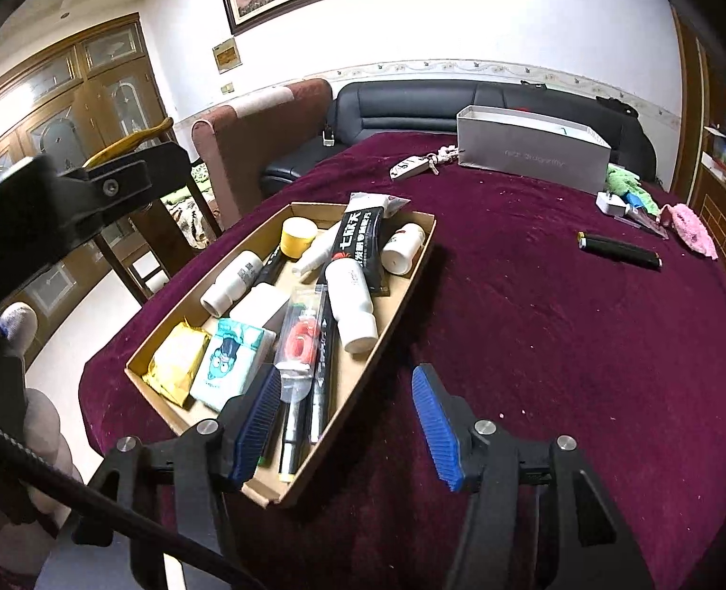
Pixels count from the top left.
Operator: Give the depth of pixel column 163, row 248 relative to the camera.
Robot: 29.1 inches
Operator: Give the depth of pixel column 358, row 539 relative to the camera.
Robot: 5.2 inches
Operator: Give the depth of pixel column 415, row 463 relative to the camera.
Robot: 6.6 inches
Operator: Give the depth of pixel column 163, row 374 relative to the camera.
Robot: 8.3 inches
Operator: Give the depth of pixel column 286, row 390 relative to the camera.
Robot: 7.7 inches
Operator: Give the depth of pixel column 300, row 321 relative to the camera.
Robot: 9.1 inches
